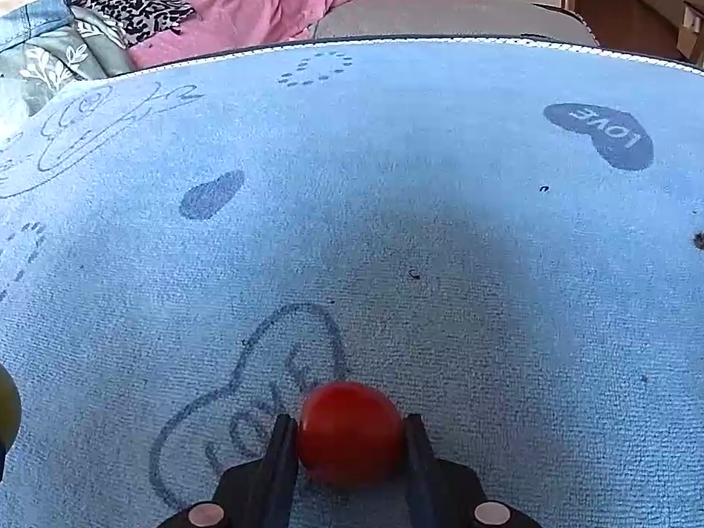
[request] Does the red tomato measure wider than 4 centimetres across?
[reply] no
